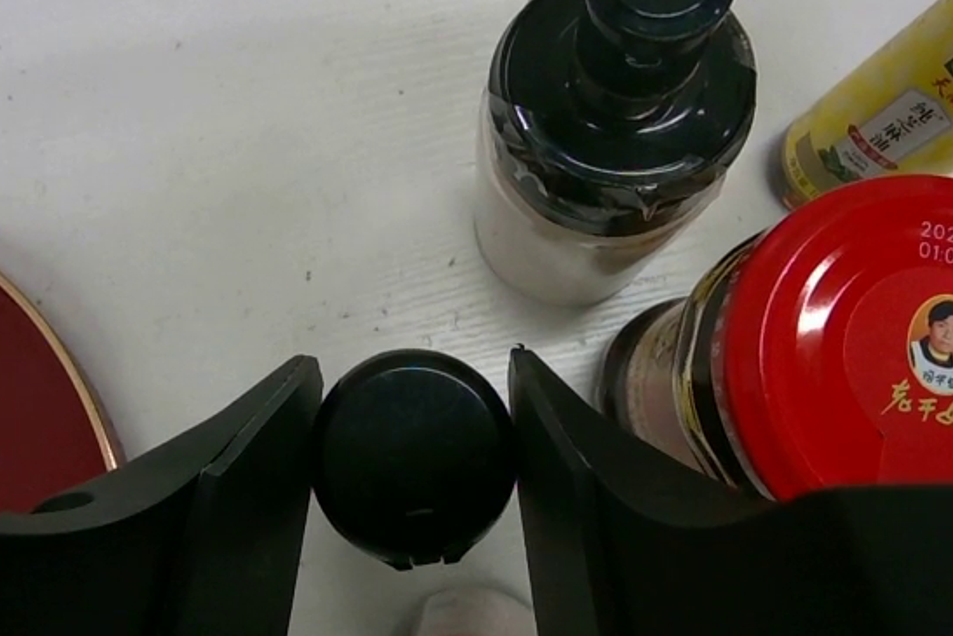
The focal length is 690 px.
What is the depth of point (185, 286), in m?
0.254
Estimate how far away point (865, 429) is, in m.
0.103
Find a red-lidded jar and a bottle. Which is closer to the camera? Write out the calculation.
Red-lidded jar: at (819, 363), depth ≈ 10.6 cm
Bottle: at (617, 110), depth ≈ 13.4 cm
Comparison: 10.6 < 13.4
Answer: red-lidded jar
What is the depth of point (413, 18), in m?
0.274
